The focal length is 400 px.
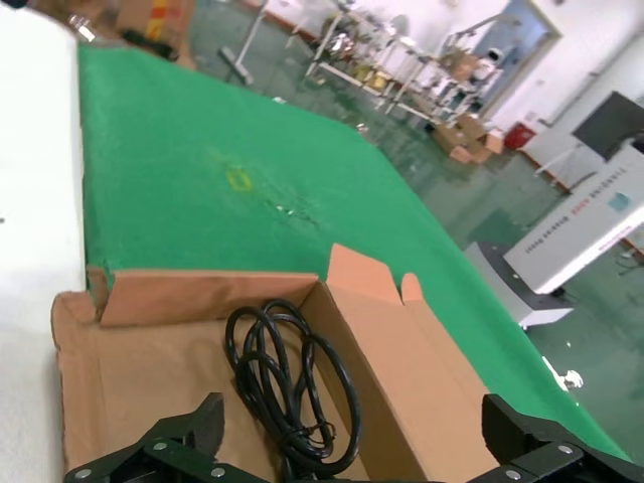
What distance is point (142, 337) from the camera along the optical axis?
0.285 m

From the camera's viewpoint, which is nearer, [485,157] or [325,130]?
[325,130]

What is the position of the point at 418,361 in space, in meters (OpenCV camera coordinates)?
(0.100, 0.126, 0.421)

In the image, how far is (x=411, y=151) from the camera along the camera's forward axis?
13.268ft

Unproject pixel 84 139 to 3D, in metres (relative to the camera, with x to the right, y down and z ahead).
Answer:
(-0.253, -0.110, 0.412)

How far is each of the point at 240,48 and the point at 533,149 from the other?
5.030 m

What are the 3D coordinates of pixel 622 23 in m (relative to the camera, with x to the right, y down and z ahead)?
(4.049, -2.992, 5.303)

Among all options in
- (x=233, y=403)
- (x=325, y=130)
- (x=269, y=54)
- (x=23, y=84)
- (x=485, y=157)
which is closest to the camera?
(x=233, y=403)

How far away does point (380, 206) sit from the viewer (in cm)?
68.5

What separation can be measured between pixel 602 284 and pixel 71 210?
4703mm

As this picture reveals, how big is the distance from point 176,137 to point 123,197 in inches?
6.14

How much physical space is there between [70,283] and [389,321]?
0.305 m

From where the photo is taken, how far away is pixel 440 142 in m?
4.793

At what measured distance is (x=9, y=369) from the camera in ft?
0.771

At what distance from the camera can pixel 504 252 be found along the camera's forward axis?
93.69 inches

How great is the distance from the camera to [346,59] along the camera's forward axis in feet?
15.173

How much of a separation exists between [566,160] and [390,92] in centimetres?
315.9

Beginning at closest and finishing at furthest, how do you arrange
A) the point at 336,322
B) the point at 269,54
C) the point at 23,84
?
1. the point at 336,322
2. the point at 23,84
3. the point at 269,54

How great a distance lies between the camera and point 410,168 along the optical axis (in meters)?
3.647

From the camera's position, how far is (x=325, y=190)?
61.6 cm

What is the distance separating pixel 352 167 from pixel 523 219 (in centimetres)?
406.3

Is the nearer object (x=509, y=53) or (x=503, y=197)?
(x=503, y=197)

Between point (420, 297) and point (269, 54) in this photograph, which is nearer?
point (420, 297)
